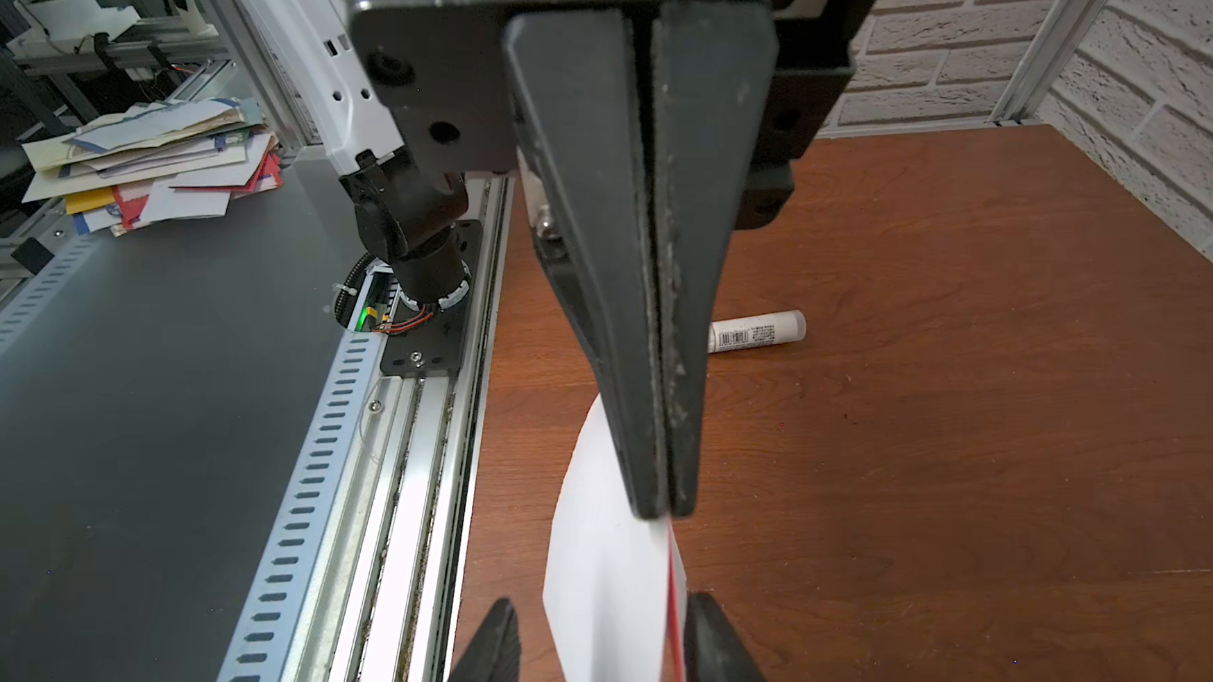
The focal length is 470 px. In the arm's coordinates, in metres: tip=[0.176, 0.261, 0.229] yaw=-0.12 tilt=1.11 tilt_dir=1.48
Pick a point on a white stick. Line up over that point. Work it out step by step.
White stick: at (759, 331)
Going straight down, the gripper lands at: (596, 624)
Error right in the picture: about 0.128 m
Error up in the picture: about 0.239 m
Picture right, in the arm's axes = (cos(yaw), sin(yaw)) = (cos(-0.12), sin(-0.12)) = (0.993, -0.120)
Picture up, in the arm's axes = (-sin(yaw), cos(yaw)) = (0.120, 0.993)
Move = error right * picture right + error up * picture up = 0.128 * (0.993, -0.120) + 0.239 * (0.120, 0.993) = (0.156, 0.222) m
New position = tip + move = (0.176, 0.261) + (0.156, 0.222) = (0.332, 0.483) m
Length of the move = sqrt(0.156^2 + 0.222^2) = 0.271 m
Lined up before the move (within 0.02 m)? 0.271 >= 0.02, so no
